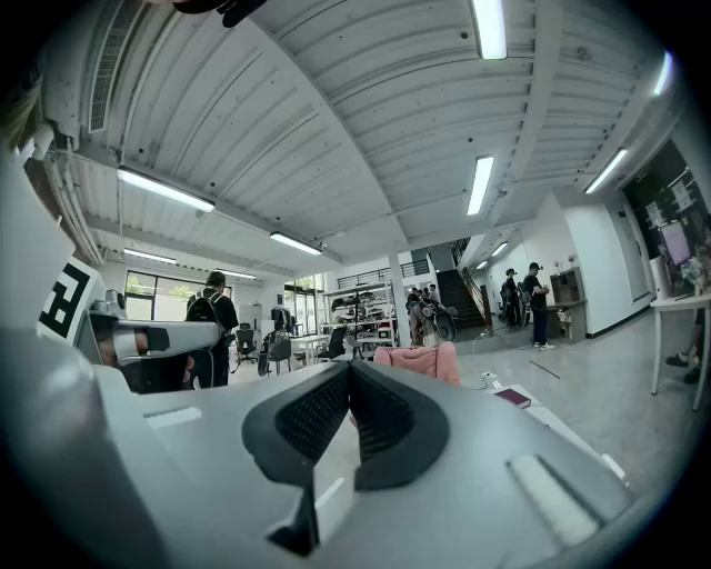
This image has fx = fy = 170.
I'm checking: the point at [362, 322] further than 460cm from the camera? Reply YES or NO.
NO.
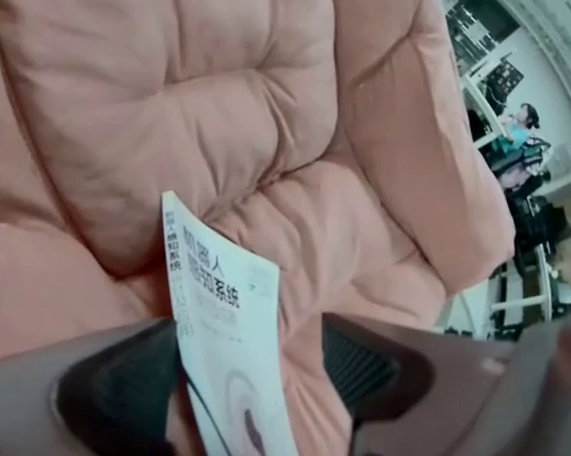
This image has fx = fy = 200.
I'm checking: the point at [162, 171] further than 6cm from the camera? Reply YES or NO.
YES.
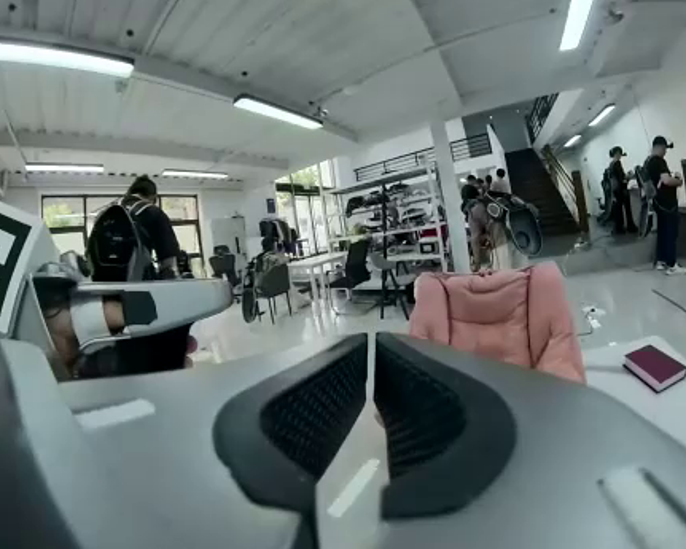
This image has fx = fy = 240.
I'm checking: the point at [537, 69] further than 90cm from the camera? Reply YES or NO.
YES.
